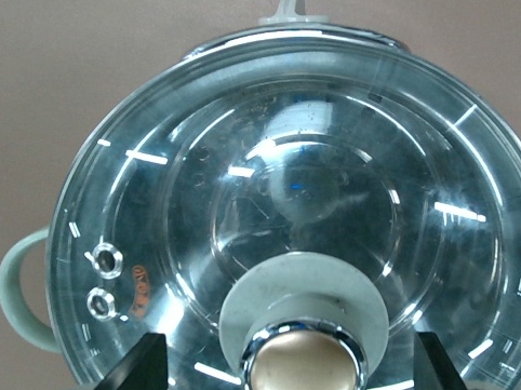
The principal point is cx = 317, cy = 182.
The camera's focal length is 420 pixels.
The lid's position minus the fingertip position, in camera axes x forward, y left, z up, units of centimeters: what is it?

[2.3, -0.2, 8.2]

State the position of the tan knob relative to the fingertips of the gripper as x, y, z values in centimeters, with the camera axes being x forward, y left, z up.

[-2.7, -0.6, -0.1]

